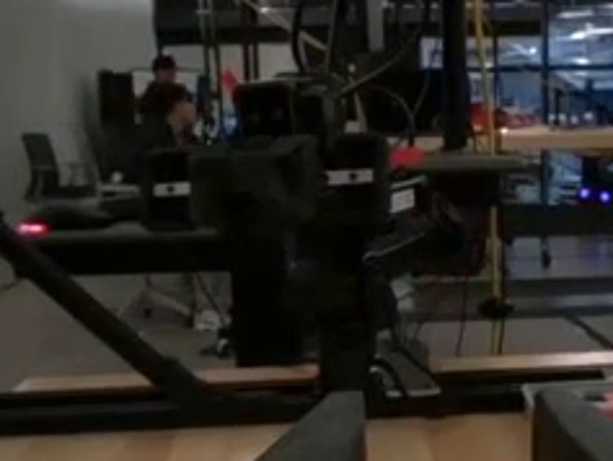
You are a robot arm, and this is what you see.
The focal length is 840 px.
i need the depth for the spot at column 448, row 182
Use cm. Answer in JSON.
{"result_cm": 117.0}
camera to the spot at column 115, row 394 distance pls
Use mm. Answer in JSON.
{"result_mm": 801}
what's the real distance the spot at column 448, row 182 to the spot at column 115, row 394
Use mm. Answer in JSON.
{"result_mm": 573}
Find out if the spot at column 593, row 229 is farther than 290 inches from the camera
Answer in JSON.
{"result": false}
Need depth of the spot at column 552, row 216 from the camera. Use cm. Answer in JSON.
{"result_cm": 321.1}
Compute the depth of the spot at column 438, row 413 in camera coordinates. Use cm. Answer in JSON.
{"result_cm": 74.8}
